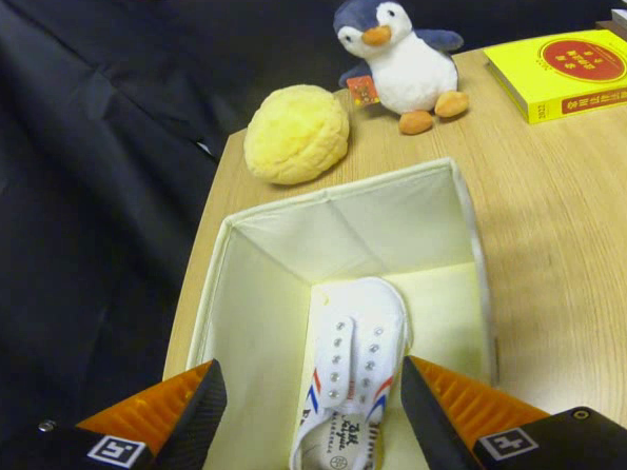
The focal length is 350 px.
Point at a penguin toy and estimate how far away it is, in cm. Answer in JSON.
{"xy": [397, 63], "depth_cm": 39.4}
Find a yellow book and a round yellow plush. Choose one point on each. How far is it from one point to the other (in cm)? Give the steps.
Yellow book: pixel (576, 76), depth ≈ 31.6 cm
Round yellow plush: pixel (297, 134), depth ≈ 44.0 cm
Gap in the image plane ≈ 38.7 cm
Depth gap = 44.0 − 31.6 = 12.4 cm
Straight-line distance = √(gap in the image plane² + depth gap²) = √(38.7² + 12.4²) = 40.6 cm
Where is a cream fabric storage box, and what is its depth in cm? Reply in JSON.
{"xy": [256, 255], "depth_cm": 31.9}
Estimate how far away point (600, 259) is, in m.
0.242
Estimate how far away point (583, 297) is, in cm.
23.5
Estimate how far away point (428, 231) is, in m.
0.267
